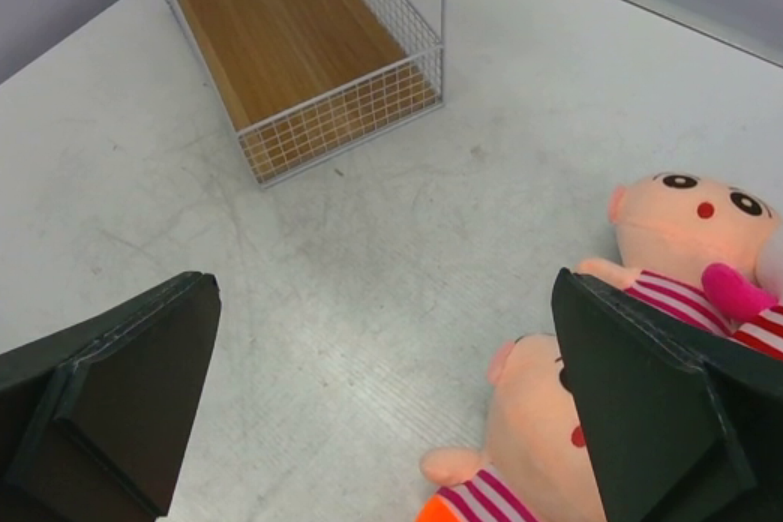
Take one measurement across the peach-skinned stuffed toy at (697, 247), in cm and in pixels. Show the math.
Real span: about 10.2 cm
Endpoints: (609, 206), (752, 273)
Span in pixels = sqrt((752 - 609)^2 + (273 - 206)^2) = 158 px
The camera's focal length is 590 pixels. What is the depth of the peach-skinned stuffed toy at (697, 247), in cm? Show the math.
Distance = focal length * real span / span in pixels = 590 * 10.2 / 158 = 38.1 cm
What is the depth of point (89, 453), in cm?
8.8
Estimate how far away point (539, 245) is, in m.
0.492
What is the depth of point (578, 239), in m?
0.492
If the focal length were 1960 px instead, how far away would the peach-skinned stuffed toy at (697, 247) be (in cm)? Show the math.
Distance = focal length * real span / span in pixels = 1960 * 10.2 / 158 = 126.5 cm
